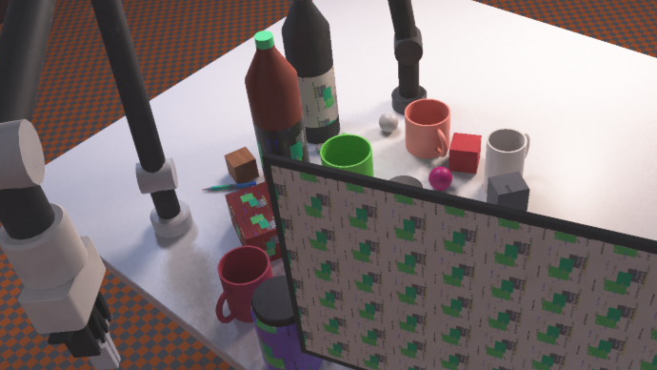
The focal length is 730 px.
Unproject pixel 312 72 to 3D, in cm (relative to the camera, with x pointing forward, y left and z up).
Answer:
(134.1, 2.9, 20.4)

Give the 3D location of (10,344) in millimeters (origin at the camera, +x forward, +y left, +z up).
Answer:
(2036, 881, -443)

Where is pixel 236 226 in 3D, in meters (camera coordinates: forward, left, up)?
(1.241, 0.156, -0.070)

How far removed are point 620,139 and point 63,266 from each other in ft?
3.567

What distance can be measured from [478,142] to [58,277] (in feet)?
2.856

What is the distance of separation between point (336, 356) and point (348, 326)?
78mm

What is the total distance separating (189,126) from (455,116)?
548 mm

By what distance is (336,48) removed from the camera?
5.602ft

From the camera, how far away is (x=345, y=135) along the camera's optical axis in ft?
4.307

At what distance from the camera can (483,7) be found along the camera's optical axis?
1786 millimetres

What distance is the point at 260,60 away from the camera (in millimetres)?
1176

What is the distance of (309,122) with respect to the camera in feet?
4.649

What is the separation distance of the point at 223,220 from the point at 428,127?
408mm

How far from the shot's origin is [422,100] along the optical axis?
4.581 ft

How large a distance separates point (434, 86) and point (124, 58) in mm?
700

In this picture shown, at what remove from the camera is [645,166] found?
51.75 inches

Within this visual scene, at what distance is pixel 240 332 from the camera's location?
44.24 inches

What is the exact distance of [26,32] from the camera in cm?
68.0
